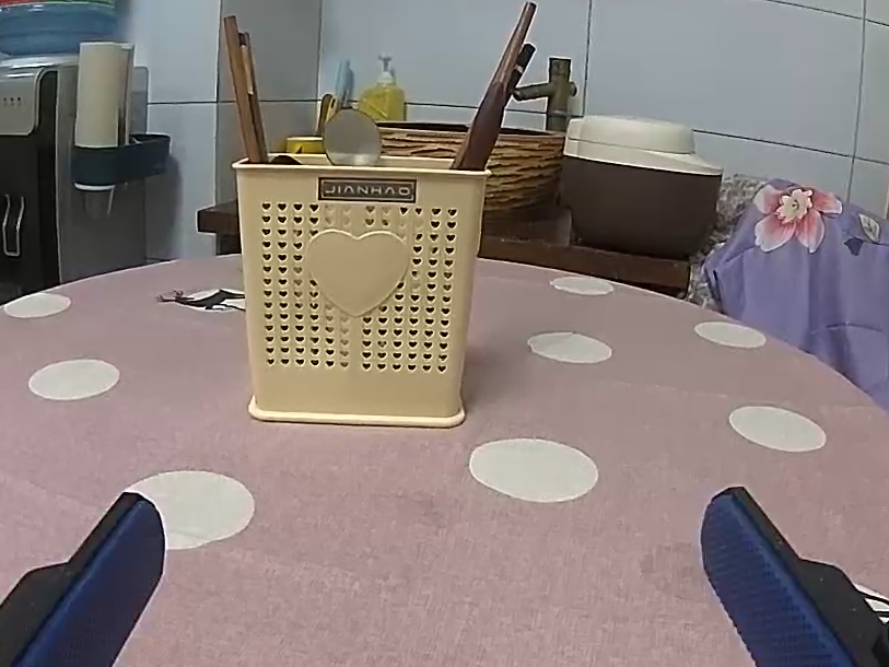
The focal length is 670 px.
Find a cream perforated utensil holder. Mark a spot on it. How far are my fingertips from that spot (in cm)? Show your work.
Where the fingertips would meet: at (438, 490), depth ≈ 12.9 cm
Cream perforated utensil holder: at (354, 257), depth ≈ 36.5 cm
Ahead = object depth - fingertip depth = 36.5 - 12.9 = 23.6 cm
Right of the fingertips ≈ -4.3 cm
Down from the fingertips ≈ -6.2 cm
Straight-line distance = sqrt(ahead^2 + right^2 + down^2) = sqrt(23.6^2 + (-4.3)^2 + (-6.2)^2) = 24.8 cm
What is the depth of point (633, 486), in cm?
34.3
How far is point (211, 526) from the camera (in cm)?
29.0
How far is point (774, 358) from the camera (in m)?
0.535
